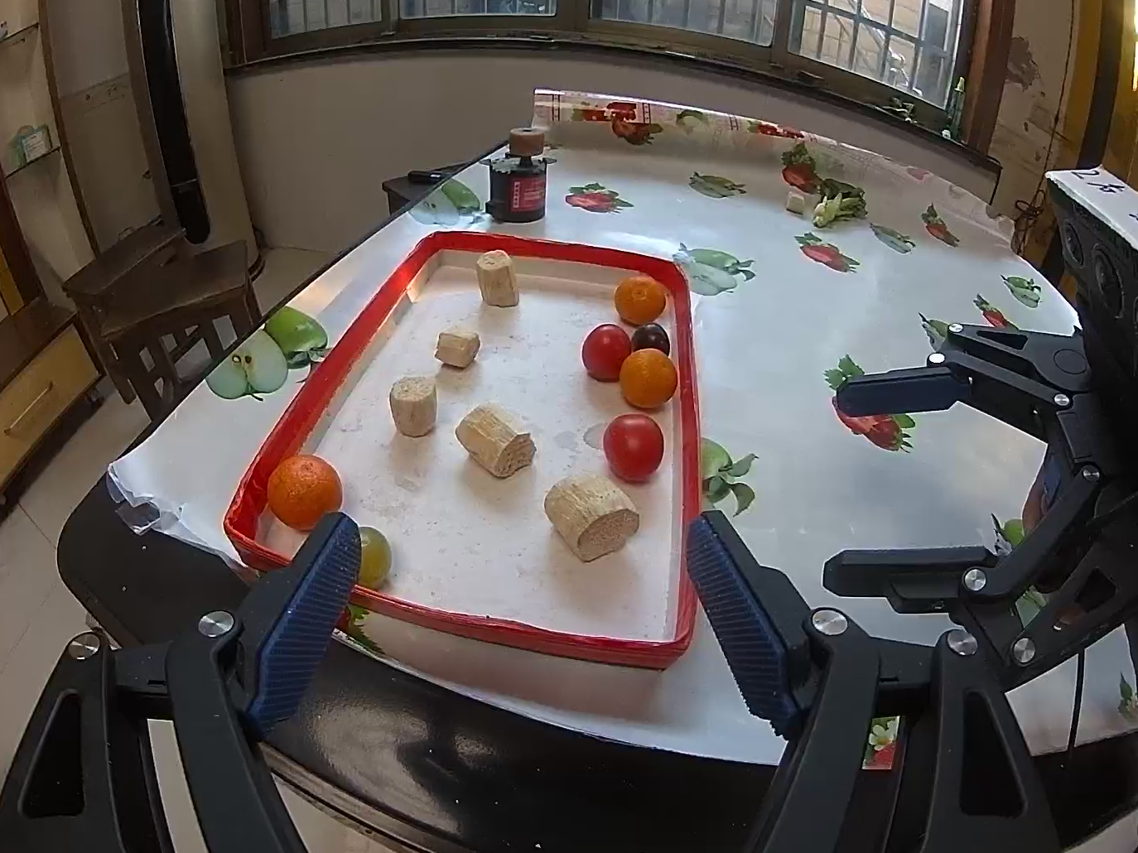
Operator: If every pixel's x is replaced by the image width minus x, which side of the tomato at (632, 438) does the orange at (306, 483) land on, left or right?
Robot: Right
Operator: Which way, left or right, would the tomato at (632, 438) travel in the picture if someone kicked it straight at the orange at (306, 483)?
Robot: Left
